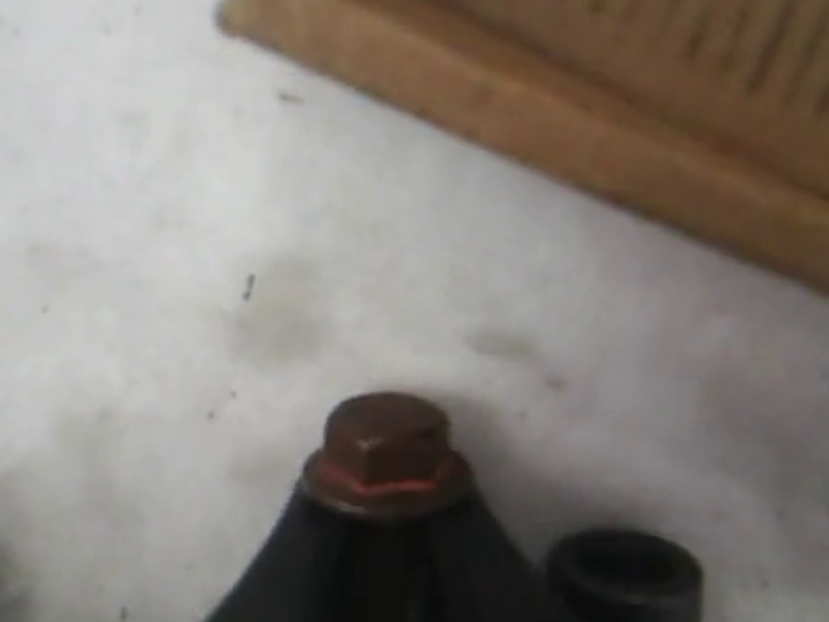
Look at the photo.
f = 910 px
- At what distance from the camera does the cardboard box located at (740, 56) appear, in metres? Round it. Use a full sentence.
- Measured from the camera, the cardboard box located at (740, 56) is 0.11 metres away.
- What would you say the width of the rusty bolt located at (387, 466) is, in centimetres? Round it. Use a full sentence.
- The real-world width of the rusty bolt located at (387, 466) is close to 2 centimetres.
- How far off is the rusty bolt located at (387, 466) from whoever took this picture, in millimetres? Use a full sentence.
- From the lens, the rusty bolt located at (387, 466) is about 105 millimetres away.
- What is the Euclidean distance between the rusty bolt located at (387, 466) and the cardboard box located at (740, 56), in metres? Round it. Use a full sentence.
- The estimated distance from the cardboard box located at (740, 56) to the rusty bolt located at (387, 466) is 0.06 metres.
